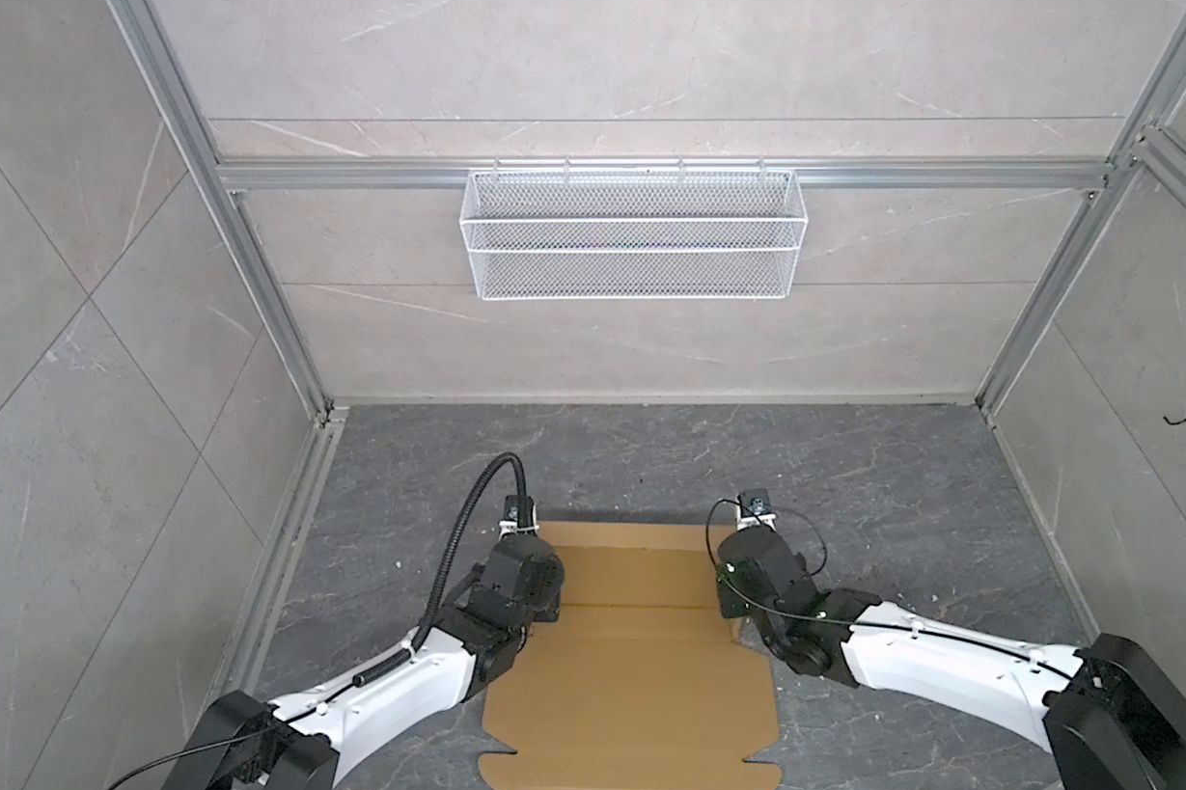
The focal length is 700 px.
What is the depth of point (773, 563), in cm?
66.9
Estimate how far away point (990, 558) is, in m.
1.039
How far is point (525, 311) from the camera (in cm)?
113.6
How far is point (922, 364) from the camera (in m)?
1.227
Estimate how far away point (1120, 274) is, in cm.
96.2
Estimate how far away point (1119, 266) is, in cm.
96.1
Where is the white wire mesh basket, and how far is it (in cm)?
(520, 232), 91.9 cm
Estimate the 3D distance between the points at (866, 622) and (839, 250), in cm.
63.9
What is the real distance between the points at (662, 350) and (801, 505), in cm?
34.6
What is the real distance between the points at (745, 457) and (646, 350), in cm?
24.6
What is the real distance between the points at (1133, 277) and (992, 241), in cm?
18.5
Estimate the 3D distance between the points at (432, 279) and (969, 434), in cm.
92.4
